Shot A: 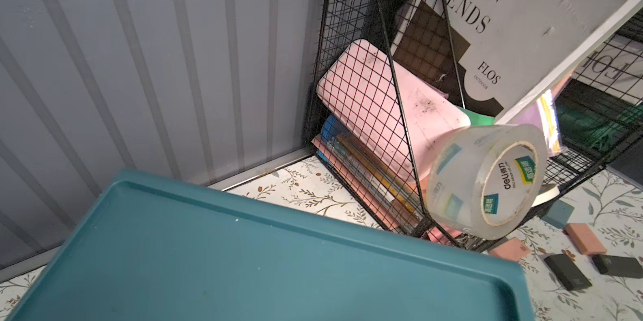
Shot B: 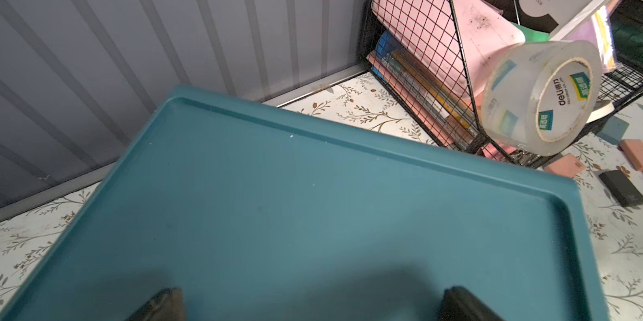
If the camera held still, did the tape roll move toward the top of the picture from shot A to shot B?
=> yes
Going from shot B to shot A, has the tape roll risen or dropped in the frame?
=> dropped
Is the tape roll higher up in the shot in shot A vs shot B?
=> no
